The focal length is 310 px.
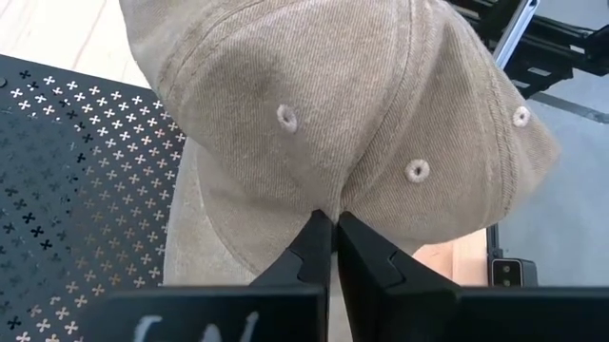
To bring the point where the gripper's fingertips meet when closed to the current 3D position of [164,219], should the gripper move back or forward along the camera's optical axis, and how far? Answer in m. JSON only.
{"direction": "forward", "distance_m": 0.120}

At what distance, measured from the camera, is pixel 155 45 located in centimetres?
11.4

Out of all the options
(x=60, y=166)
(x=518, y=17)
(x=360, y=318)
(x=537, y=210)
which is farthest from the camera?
(x=537, y=210)

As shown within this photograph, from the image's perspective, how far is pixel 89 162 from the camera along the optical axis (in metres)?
0.228

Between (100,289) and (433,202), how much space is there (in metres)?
0.221

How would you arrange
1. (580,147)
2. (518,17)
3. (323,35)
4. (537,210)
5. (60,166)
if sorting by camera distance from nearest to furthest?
1. (323,35)
2. (60,166)
3. (518,17)
4. (537,210)
5. (580,147)

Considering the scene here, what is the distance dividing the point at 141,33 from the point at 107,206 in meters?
0.153

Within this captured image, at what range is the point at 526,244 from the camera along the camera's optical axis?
1.440 metres

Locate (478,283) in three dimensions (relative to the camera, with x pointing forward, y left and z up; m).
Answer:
(0.429, -0.240, -0.154)

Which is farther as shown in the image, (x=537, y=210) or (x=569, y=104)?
(x=569, y=104)

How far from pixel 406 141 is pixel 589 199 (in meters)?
2.115

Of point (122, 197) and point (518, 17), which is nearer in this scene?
point (122, 197)

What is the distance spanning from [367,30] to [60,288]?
24.4 cm

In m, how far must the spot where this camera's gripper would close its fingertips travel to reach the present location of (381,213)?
0.018

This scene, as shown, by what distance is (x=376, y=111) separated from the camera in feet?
0.318

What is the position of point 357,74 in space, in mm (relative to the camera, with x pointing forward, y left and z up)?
(96, -16, 31)

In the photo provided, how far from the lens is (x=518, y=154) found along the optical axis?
0.365 feet

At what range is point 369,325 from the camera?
68mm

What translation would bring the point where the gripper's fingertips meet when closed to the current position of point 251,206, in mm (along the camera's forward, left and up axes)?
(8, 31, 7)

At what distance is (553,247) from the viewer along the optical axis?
1.473 m

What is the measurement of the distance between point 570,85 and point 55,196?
253.7cm

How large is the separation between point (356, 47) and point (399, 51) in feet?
0.045

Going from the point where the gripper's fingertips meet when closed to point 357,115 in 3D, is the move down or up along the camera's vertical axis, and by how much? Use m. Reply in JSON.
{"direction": "up", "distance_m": 0.037}

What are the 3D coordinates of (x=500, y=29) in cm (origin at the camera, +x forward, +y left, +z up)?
(52.8, -33.4, 25.0)

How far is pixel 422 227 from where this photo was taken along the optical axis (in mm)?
116

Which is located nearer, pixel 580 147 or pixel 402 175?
pixel 402 175

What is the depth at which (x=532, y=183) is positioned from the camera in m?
0.118
